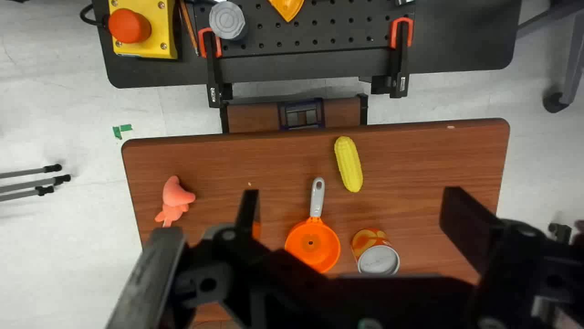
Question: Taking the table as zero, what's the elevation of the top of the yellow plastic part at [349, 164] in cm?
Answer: It reaches 4.2cm.

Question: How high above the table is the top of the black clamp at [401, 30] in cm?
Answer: Its top is 1.8cm up.

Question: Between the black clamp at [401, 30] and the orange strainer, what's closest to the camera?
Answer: I'd say the black clamp.

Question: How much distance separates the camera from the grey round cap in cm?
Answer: 42.8cm, roughly.

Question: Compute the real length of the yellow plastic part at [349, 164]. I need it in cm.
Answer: 8.9cm.

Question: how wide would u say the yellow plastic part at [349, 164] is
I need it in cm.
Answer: Looks like 3.3cm.

